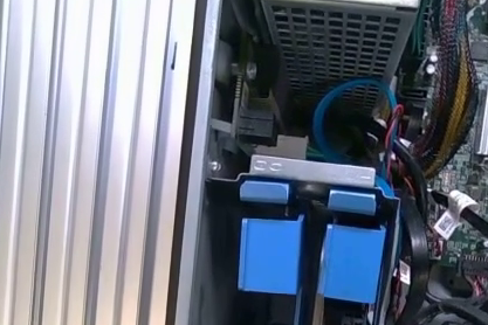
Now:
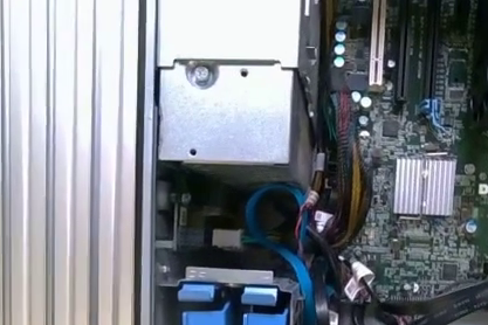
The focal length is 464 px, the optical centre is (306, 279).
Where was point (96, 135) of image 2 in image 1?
[116, 39]
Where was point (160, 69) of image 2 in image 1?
out of view
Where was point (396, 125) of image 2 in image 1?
[487, 48]
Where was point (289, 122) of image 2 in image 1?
out of view
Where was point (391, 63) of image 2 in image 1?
out of view
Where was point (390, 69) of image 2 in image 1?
out of view
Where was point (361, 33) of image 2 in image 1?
out of view
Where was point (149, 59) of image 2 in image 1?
out of view
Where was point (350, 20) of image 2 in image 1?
out of view
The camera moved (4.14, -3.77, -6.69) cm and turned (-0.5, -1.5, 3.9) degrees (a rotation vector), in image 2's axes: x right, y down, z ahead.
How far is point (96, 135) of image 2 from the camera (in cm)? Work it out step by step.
In image 1: (116, 39)
Lens distortion: small
With the camera's turn undone = (116, 39) rotated by (0.5, 1.5, -3.9) degrees = (113, 49)
Disparity in y = 49 - 135 = -86 px
Pixels from centre = 49 - 279 = -230 px
Depth = (focal length * move down - pixels from centre * move ahead) / disparity = (464 * (-3.77) - (-230) * (-6.69)) / (-86) = (-1749.28 - 1538.7) / (-86) = -3287.98 / (-86) = 38.2 cm
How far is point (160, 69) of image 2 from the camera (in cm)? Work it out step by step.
In image 1: out of view, so can't triangulate
Depth ≈ 21.3 cm
